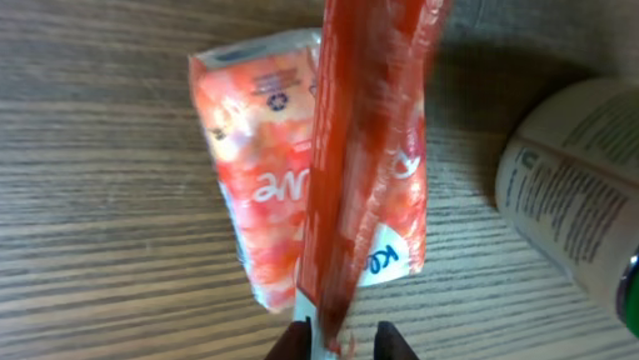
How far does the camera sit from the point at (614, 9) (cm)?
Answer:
About 13.0 centimetres
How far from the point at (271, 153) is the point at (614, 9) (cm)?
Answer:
About 12.5 centimetres
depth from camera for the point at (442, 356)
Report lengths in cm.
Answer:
About 19.9 centimetres
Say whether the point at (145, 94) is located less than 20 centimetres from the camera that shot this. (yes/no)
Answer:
Yes
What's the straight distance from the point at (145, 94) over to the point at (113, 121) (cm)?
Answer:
About 1.1 centimetres
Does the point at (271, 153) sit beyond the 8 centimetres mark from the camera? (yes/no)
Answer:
Yes
